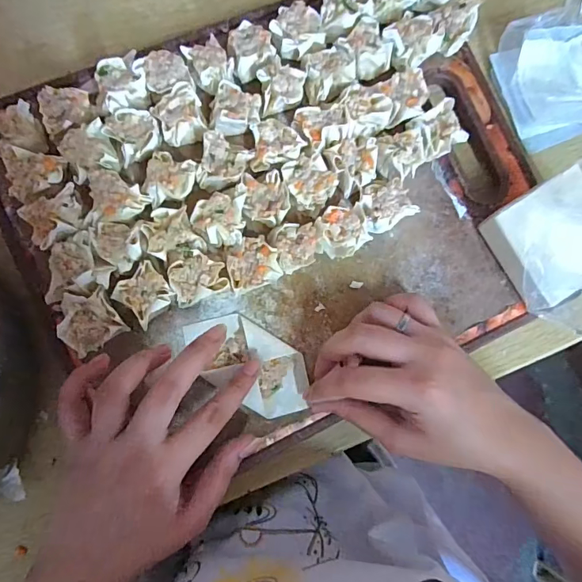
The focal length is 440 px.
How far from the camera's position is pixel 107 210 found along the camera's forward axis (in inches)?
11.14

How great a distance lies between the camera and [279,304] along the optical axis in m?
0.314

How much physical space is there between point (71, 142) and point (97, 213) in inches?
1.84

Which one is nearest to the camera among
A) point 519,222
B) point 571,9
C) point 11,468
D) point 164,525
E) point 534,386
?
point 164,525

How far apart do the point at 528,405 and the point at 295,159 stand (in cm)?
154.9

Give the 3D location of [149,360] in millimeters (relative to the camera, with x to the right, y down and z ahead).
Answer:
(-82, 40, 250)

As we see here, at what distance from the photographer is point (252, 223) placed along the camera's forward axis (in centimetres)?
31.8

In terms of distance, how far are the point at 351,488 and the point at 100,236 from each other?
266 millimetres

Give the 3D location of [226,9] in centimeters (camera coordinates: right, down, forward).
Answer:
(-5.2, -22.3, 35.4)

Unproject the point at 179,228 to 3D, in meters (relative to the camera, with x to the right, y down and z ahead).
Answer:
(-0.074, -0.041, 0.288)

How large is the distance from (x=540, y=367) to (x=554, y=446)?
144.3cm

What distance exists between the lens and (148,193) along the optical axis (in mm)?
291

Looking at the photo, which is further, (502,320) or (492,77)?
(492,77)

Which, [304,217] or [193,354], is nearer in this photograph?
[193,354]

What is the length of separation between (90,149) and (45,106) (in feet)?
0.133

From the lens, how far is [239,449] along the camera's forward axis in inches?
10.71

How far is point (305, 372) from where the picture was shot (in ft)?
1.016

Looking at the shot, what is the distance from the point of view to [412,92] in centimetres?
32.9

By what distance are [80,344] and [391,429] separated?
0.669 feet

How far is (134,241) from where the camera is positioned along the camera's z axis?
0.279 m

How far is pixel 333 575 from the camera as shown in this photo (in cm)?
23.9

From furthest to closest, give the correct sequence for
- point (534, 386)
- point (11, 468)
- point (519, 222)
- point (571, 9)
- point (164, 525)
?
1. point (534, 386)
2. point (571, 9)
3. point (519, 222)
4. point (11, 468)
5. point (164, 525)

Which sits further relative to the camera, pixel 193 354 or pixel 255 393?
pixel 255 393
